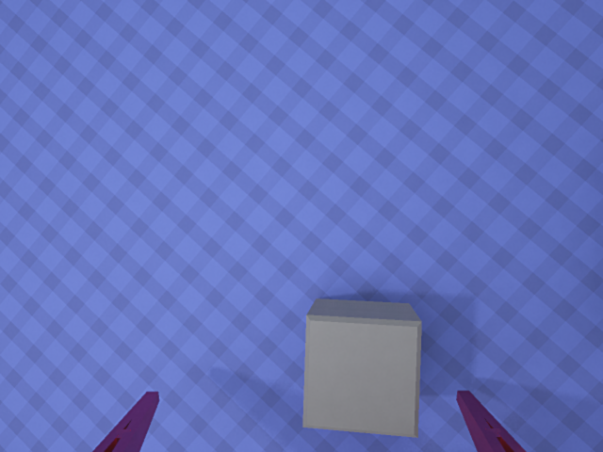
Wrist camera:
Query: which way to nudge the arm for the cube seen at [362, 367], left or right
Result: Right
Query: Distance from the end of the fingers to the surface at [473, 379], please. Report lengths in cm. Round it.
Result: Approximately 7 centimetres
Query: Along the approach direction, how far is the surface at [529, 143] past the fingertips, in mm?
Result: Approximately 38 millimetres
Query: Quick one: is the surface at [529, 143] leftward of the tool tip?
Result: No
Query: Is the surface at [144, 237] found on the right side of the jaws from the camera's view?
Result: No
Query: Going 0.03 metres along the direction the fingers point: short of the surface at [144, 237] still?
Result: Yes
